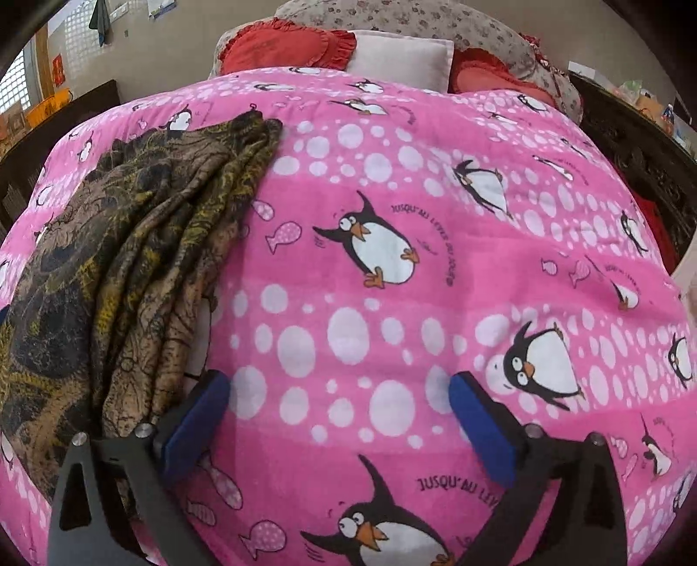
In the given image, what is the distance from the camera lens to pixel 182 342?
0.323ft

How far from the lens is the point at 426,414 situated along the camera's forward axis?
3.71 inches

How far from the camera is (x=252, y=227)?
0.13m

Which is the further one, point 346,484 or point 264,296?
point 264,296

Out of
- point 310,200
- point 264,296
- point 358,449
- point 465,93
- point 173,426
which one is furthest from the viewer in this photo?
point 465,93

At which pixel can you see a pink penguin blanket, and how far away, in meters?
(392,270), 0.128 meters

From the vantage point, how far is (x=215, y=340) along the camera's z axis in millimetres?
106

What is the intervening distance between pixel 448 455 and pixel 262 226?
13.9 centimetres

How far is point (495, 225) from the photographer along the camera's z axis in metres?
0.15

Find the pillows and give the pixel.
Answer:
[401,57]

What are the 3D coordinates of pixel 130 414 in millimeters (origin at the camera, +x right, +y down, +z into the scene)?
(-87, 49, 78)

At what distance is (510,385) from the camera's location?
0.10 metres

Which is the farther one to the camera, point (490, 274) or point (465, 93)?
point (465, 93)

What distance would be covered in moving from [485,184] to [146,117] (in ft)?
1.20

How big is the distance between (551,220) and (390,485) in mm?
213

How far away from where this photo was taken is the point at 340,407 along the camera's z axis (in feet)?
0.32

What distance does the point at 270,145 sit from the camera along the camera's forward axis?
0.523 feet

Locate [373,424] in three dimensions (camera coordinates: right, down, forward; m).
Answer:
(0.014, 0.048, 0.092)

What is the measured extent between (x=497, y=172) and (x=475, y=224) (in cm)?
7.0
